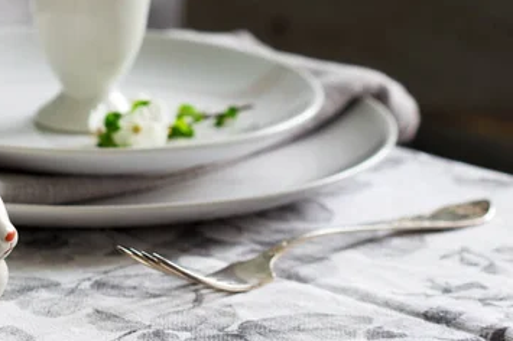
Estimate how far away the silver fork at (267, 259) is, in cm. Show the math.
Edge pixels: (129, 257), (496, 209)
Physical size ≈ 13.9 cm
Apparent size = √((496 − 129)² + (257 − 209)²) = 370 px
Focal length ≈ 2130 px
Depth = focal length × physical size / apparent size = 2130 × 13.9 / 370 = 80.0 cm
